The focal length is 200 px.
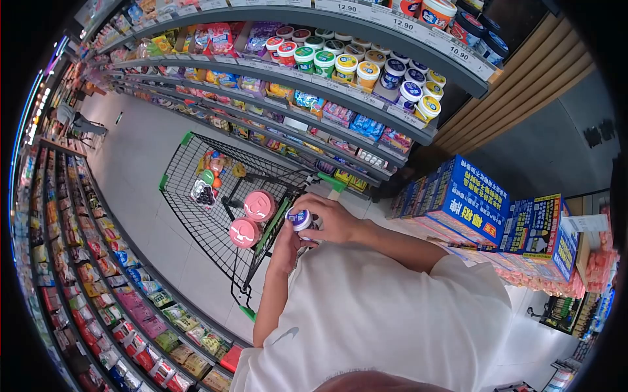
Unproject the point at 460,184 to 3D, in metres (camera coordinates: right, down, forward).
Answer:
(0.487, -0.061, 0.555)

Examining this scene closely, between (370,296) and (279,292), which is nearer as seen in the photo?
(370,296)

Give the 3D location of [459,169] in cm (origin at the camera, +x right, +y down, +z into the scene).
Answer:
(48.6, -11.6, 55.9)

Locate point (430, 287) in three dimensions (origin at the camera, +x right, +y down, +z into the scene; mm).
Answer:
(145, 109, 211)

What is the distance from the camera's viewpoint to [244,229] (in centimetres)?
90.1

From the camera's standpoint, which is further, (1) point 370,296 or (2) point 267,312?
(2) point 267,312

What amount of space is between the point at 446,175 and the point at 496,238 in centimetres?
32.7

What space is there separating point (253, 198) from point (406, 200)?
75.5 cm

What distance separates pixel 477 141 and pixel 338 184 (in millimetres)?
684

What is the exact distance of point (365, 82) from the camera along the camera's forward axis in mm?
413

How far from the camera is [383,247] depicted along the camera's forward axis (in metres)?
0.383

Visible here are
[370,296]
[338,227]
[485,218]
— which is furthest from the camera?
[485,218]

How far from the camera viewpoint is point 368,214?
145.6 cm

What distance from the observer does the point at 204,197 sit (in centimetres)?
99.8

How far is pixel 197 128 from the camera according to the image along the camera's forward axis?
152.0 cm

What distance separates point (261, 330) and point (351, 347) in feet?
0.959

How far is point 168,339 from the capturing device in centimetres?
88.0

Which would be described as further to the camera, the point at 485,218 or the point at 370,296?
the point at 485,218

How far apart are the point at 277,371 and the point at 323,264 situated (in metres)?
0.234

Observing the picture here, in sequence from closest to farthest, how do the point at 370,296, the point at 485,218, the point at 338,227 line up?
the point at 370,296 → the point at 338,227 → the point at 485,218

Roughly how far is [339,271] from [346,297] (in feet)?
0.266

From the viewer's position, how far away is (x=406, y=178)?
3.312 feet

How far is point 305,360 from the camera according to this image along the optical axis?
0.182 metres
